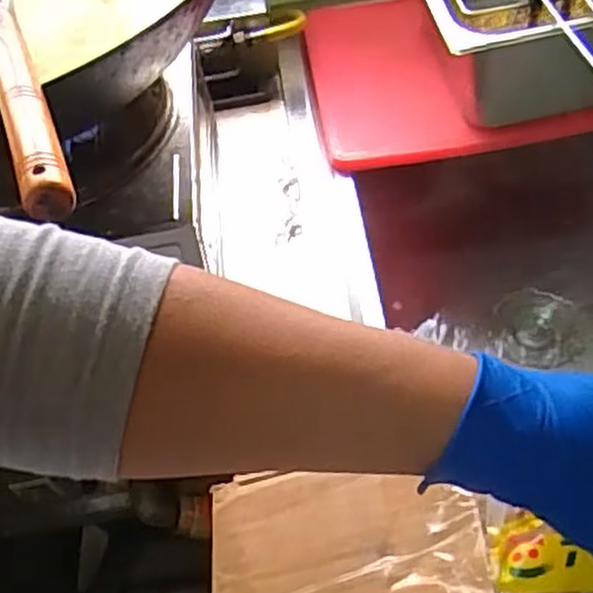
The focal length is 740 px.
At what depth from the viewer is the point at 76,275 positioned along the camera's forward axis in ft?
0.86

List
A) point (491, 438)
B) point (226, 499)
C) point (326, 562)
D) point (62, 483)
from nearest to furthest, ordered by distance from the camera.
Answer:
point (491, 438)
point (326, 562)
point (226, 499)
point (62, 483)

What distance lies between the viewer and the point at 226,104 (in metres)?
0.99

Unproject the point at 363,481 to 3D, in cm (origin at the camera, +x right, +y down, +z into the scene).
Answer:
(3.4, 9.3, 37.2)

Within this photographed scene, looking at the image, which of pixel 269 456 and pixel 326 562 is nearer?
pixel 269 456

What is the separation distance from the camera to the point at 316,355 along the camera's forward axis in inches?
10.06

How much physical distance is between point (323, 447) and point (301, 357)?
0.04m

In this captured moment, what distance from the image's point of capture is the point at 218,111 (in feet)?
3.23

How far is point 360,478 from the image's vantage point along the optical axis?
1.224 ft

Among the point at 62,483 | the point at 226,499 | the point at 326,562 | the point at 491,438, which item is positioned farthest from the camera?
the point at 62,483

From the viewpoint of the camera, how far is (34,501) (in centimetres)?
96.3

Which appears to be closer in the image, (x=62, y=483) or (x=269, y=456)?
(x=269, y=456)

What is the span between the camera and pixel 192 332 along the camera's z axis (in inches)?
10.22

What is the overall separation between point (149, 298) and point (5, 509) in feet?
2.66

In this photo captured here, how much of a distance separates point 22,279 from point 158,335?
0.158ft

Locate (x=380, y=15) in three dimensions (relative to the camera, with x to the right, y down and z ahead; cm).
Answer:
(12.3, -41.2, 107.4)

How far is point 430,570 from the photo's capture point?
1.074ft

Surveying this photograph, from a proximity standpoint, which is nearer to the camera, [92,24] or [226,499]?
[226,499]

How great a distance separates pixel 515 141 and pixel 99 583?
96.7cm

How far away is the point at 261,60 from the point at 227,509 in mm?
721

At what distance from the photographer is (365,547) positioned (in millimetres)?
348

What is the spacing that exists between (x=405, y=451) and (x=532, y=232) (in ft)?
2.66

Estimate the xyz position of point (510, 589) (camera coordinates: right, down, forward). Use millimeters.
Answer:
(89, 121, 303)
